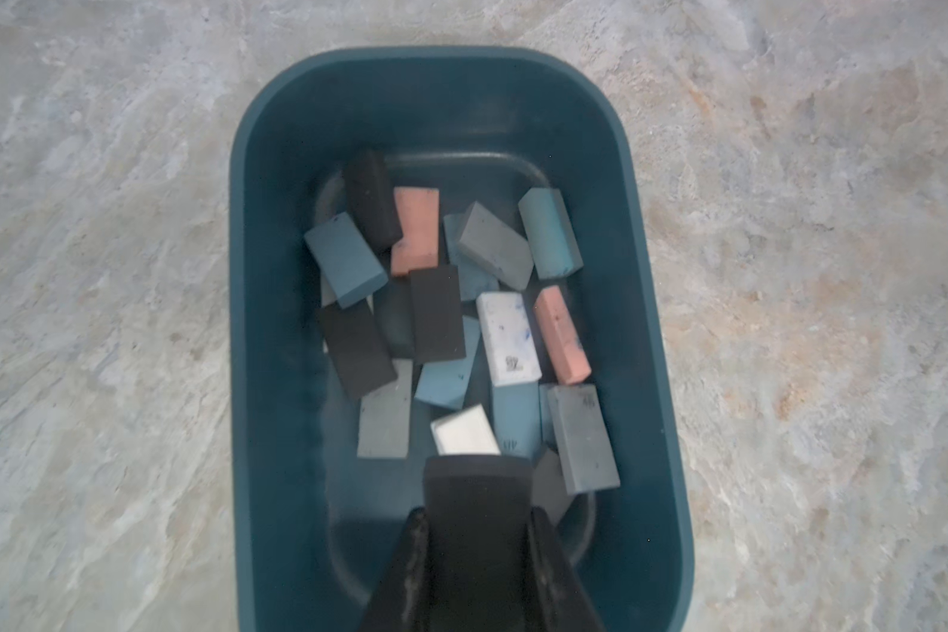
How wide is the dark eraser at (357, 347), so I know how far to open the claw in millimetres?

My estimate is 25 millimeters.

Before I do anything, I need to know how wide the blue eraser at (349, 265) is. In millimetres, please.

Looks like 24 millimeters.

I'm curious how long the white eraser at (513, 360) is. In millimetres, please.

around 44 millimeters

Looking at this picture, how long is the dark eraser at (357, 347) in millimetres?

It's about 40 millimeters long.

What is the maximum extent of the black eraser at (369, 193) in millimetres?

It's 50 millimeters long.

